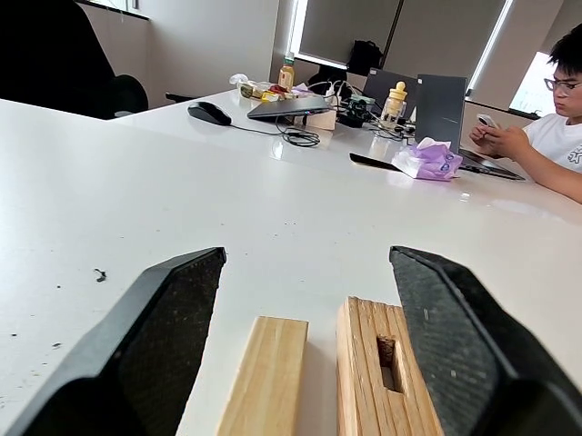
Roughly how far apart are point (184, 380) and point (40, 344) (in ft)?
0.41

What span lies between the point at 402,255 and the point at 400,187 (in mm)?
438

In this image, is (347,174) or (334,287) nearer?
(334,287)

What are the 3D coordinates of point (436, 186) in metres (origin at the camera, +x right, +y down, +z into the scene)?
(0.268, -0.098, 0.547)

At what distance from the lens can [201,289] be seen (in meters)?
0.08

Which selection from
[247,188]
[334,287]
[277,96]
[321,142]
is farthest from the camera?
[277,96]

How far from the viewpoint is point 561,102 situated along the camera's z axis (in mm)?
879

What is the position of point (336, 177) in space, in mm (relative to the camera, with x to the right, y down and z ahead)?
(59, -97, 457)

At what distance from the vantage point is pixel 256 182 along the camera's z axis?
0.37 m

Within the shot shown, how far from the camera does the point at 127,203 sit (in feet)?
0.86

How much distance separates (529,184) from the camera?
76.2cm

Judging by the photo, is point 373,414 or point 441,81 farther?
point 441,81

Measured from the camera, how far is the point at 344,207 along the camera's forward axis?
36.2 centimetres

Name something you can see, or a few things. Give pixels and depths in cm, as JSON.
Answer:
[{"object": "wooden strip", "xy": [268, 382], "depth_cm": 13.1}]

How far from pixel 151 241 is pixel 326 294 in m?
0.15

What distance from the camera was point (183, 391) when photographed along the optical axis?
70 mm

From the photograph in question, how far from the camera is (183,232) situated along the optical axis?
0.24 metres

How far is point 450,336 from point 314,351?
12.1 cm
